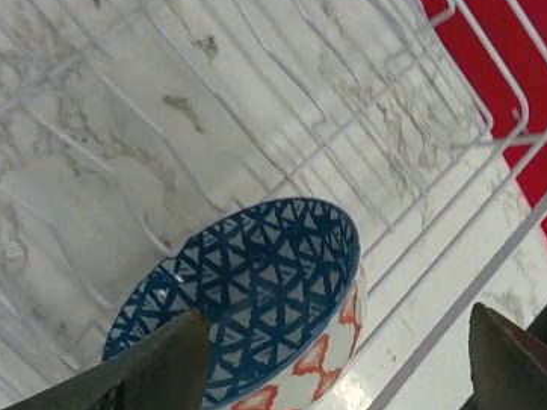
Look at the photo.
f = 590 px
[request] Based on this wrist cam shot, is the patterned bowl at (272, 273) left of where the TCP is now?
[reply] yes
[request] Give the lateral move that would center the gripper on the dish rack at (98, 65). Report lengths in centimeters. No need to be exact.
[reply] 12 cm left
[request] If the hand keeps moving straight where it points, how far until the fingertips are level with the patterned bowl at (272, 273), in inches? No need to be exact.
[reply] 4 in
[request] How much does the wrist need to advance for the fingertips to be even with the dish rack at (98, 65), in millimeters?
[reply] 177 mm
